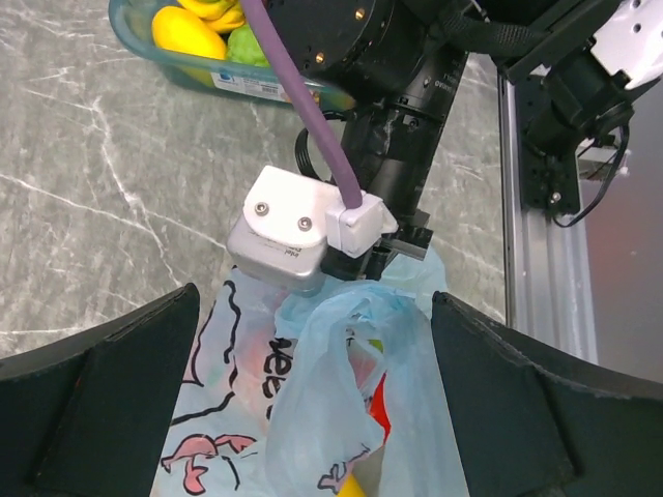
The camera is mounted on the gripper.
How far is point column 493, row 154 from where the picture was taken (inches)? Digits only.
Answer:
20.0
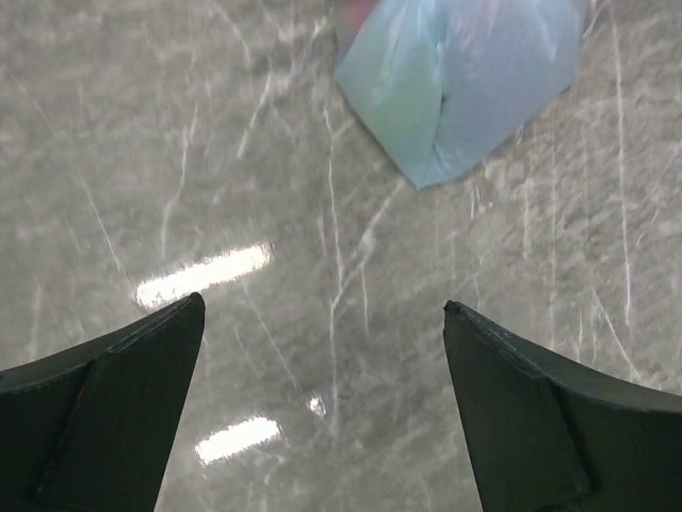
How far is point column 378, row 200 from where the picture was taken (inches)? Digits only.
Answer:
14.5
